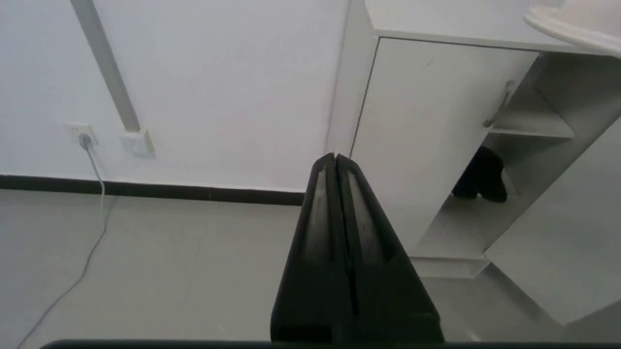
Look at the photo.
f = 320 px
[request] Which lies at the greater depth: the spot at pixel (177, 175) or the spot at pixel (340, 55)?
A. the spot at pixel (177, 175) B. the spot at pixel (340, 55)
[reply] A. the spot at pixel (177, 175)
[request] Looking at this photo, is the shelf near (529, 123) or the spot at pixel (182, 236) farther from where the picture was taken?
A. the shelf near (529, 123) B. the spot at pixel (182, 236)
[reply] B. the spot at pixel (182, 236)
[request] I want to know how far the spot at pixel (41, 197) is from the camera.
A. 119.9 cm B. 84.7 cm
[reply] A. 119.9 cm
[request] Please report the distance between the lens and the spot at pixel (254, 163).
A. 1014.7 cm B. 486.6 cm C. 111.9 cm D. 233.4 cm
[reply] C. 111.9 cm
